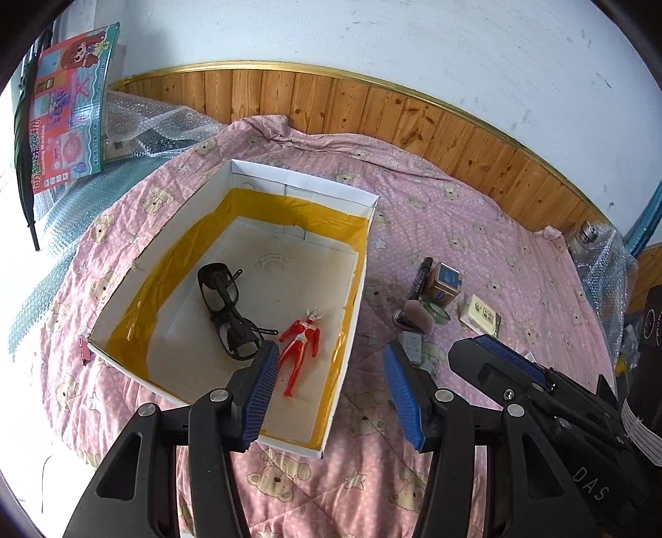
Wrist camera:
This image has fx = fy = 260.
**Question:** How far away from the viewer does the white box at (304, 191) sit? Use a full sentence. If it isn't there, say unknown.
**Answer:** Relative to the camera, the white box at (304, 191) sits at a depth of 0.341m.

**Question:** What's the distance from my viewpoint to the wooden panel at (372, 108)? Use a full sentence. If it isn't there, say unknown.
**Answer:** From the lens, the wooden panel at (372, 108) is about 0.510m away.

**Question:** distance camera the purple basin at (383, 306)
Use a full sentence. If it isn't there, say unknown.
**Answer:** unknown

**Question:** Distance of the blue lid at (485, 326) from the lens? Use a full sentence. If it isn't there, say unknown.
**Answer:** unknown

